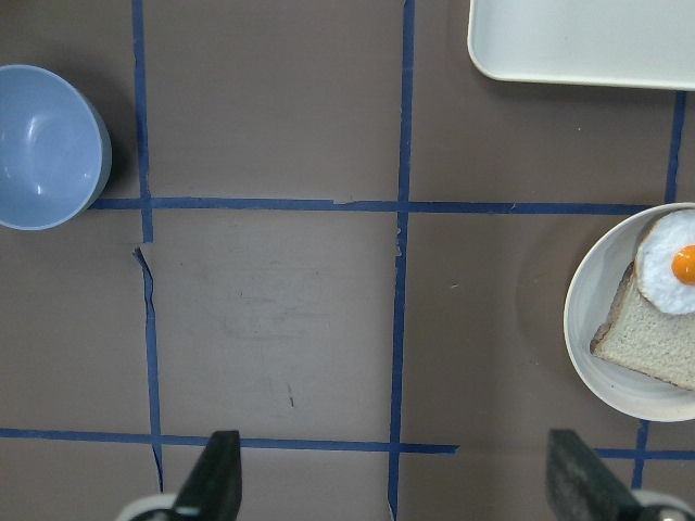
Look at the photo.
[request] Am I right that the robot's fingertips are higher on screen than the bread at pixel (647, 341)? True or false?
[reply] false
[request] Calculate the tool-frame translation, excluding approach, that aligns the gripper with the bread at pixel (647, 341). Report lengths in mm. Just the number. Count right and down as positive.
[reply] +255, +47
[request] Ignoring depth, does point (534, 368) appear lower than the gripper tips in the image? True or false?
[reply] false
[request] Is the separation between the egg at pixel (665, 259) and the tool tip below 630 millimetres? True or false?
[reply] true
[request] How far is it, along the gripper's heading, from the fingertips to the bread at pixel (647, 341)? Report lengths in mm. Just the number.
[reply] 295
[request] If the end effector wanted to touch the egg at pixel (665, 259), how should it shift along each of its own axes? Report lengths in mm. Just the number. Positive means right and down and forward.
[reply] +258, -28, +283
